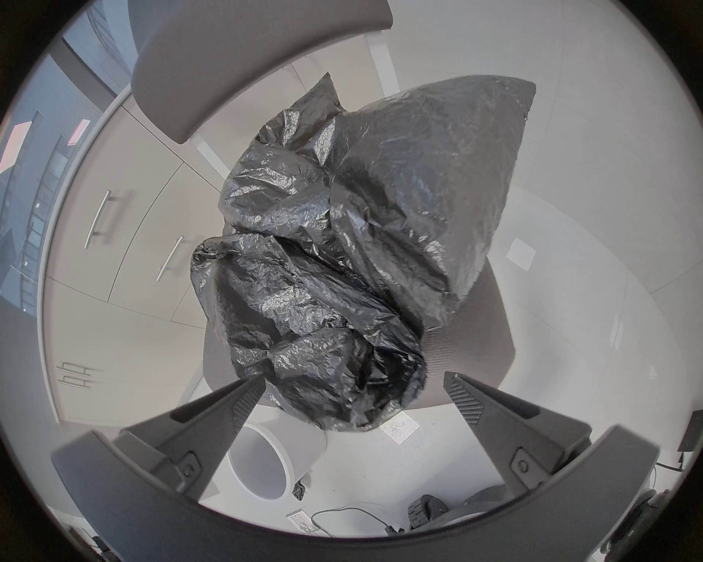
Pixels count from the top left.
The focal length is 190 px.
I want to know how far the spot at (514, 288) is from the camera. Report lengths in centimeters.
approx. 48.5 cm
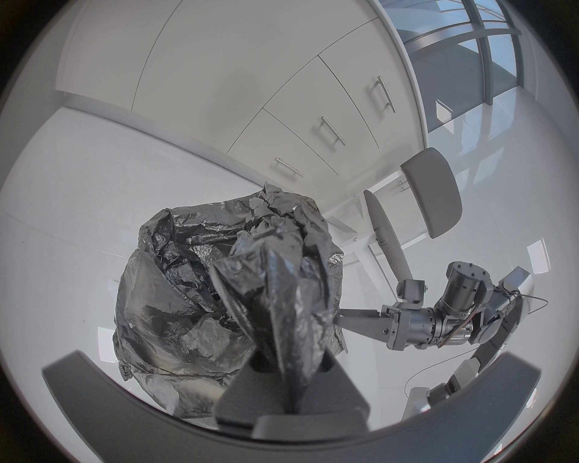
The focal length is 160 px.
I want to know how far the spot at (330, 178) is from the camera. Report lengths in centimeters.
approx. 71.0 cm
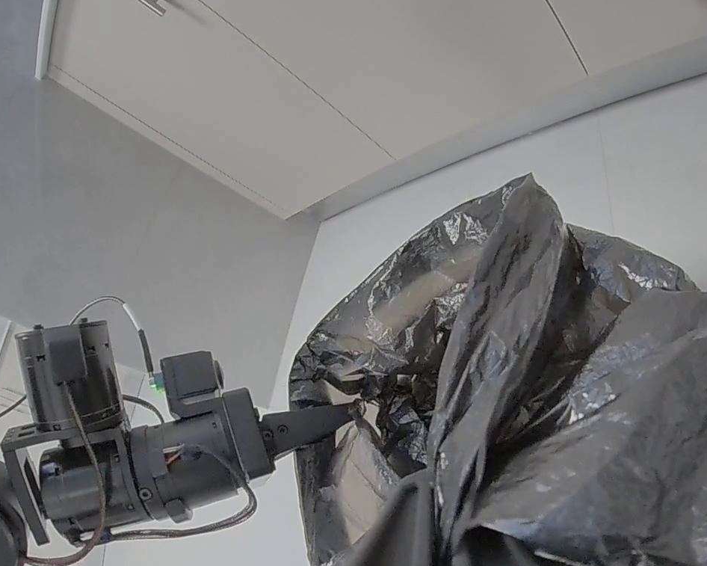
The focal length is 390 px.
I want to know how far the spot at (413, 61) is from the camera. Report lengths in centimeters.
approx. 48.7 cm
